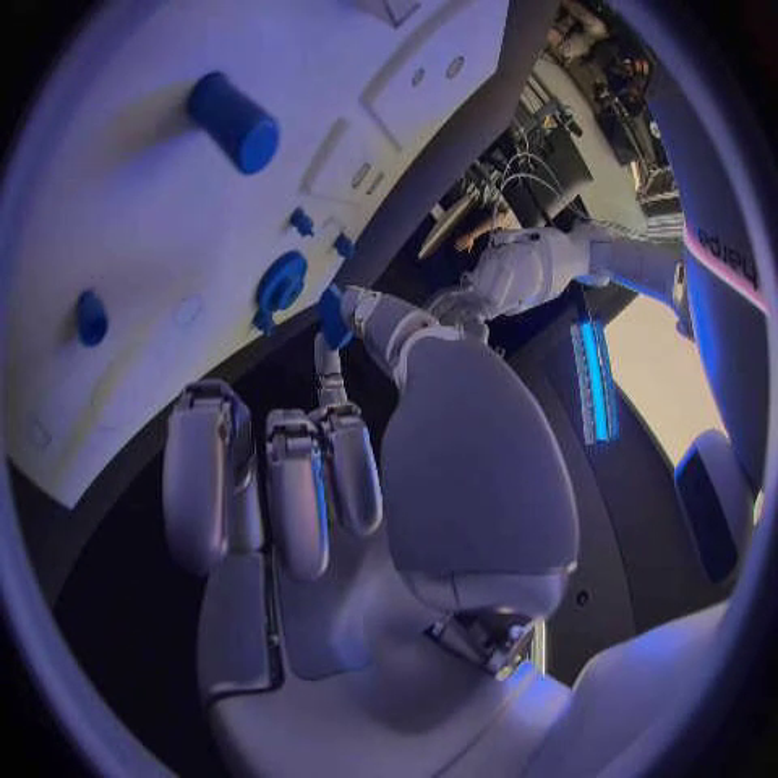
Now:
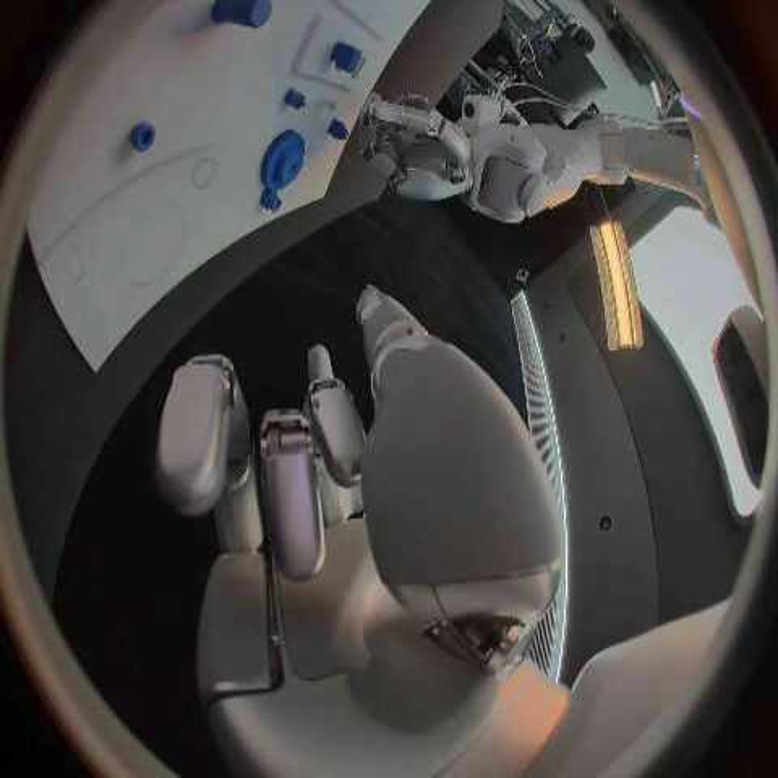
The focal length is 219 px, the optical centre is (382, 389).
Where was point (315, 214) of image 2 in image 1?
[312, 316]
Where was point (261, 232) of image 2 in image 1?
[254, 341]
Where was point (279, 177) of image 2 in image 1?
[276, 301]
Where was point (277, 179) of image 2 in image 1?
[274, 302]
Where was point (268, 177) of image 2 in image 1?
[263, 300]
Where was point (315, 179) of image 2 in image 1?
[316, 290]
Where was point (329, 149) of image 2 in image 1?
[331, 266]
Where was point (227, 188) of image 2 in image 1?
[216, 317]
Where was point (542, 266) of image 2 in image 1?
[524, 354]
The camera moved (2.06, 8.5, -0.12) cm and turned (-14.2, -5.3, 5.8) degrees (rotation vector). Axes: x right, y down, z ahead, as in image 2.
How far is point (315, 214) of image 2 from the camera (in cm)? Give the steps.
Match in image 1: (312, 316)
Lens distortion: too large to triangulate
Depth ≈ 37.6 cm
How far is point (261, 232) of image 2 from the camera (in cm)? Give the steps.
Match in image 1: (254, 341)
Lens distortion: too large to triangulate
Depth ≈ 26.2 cm
